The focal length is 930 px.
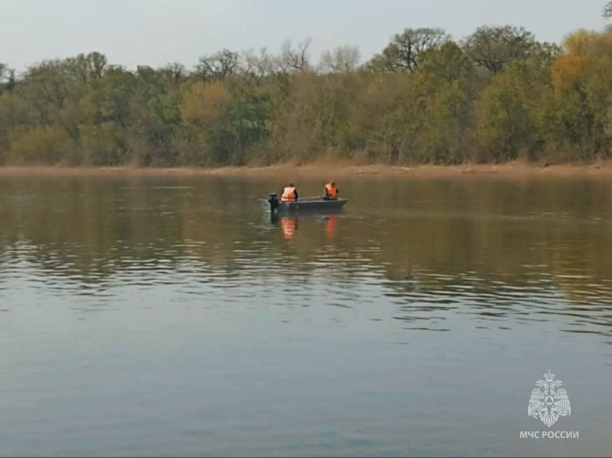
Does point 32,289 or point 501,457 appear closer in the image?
point 501,457

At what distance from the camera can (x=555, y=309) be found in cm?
2022

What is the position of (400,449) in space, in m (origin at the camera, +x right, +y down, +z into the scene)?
(1.22, 2.86, 12.01)

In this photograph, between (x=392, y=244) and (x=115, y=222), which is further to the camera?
(x=115, y=222)

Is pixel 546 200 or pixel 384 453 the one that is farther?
pixel 546 200

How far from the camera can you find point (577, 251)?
2992 centimetres

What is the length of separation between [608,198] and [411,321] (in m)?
36.0

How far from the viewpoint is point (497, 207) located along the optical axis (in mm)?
47500

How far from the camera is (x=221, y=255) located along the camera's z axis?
100 feet

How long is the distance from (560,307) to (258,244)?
50.8 ft

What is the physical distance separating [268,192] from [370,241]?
31.6m

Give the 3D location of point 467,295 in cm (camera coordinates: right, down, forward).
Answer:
(383, 158, 2202)

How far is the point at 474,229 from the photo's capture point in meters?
37.2

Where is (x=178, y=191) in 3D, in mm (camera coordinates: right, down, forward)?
(-9537, -2773, 69375)

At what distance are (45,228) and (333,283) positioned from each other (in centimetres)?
2059

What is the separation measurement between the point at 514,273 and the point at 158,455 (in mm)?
15573

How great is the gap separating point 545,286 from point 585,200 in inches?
1133

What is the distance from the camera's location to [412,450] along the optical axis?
11977 mm

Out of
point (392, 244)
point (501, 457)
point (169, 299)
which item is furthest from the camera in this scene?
point (392, 244)

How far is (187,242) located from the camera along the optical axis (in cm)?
3456

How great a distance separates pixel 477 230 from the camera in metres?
36.7

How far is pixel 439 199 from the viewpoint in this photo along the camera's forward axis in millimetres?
53875

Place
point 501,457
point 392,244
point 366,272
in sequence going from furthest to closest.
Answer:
point 392,244
point 366,272
point 501,457
